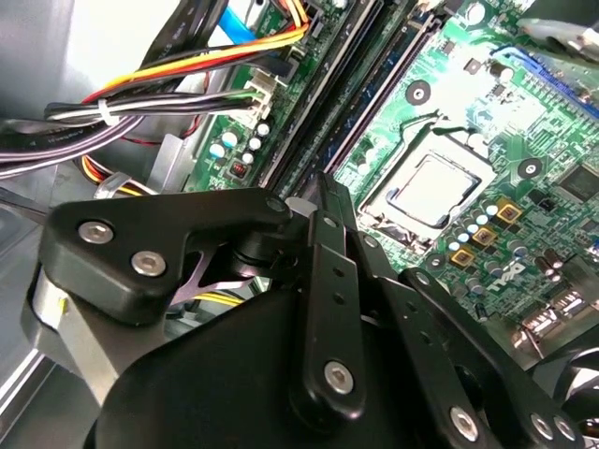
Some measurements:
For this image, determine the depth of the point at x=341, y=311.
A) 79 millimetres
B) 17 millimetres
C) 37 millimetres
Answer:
A)
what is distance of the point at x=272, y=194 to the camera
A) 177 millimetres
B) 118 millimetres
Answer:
B)
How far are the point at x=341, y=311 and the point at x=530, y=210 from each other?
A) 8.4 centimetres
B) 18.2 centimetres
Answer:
B)
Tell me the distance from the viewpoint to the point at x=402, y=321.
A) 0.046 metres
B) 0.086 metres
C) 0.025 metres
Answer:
B)
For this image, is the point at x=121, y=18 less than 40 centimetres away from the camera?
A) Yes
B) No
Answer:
A)
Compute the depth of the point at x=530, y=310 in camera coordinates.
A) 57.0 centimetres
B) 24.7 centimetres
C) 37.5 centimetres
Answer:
B)
